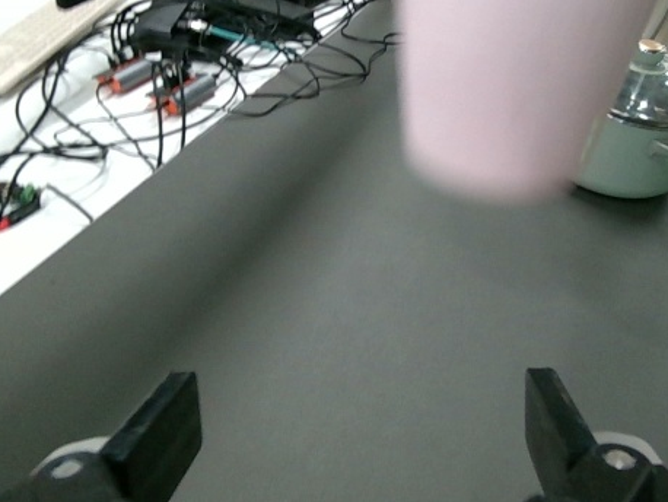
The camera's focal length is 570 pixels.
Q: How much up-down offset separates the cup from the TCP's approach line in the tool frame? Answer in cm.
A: Up: 12.5 cm.
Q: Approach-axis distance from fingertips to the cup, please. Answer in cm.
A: 8.4 cm.
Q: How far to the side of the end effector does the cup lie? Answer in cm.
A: Right: 6.7 cm.
